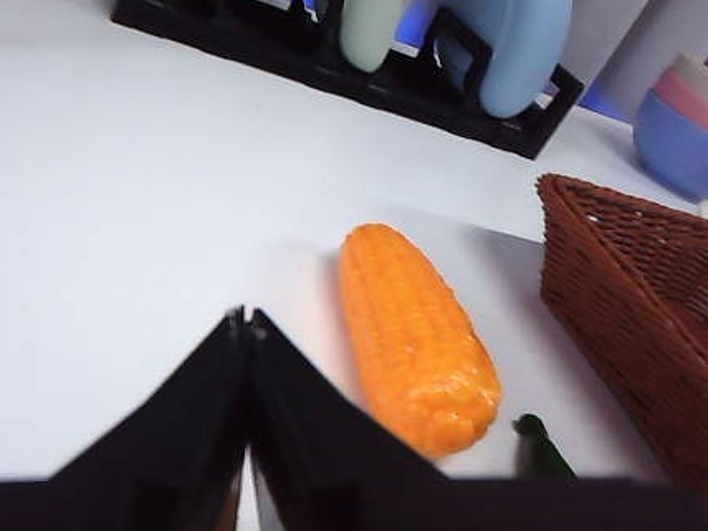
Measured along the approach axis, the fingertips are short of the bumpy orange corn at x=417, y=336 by 13.9 centimeters.
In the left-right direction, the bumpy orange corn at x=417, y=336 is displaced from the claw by 6.7 centimeters to the right.
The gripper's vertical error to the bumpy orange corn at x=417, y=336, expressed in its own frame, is 8.7 centimeters down.
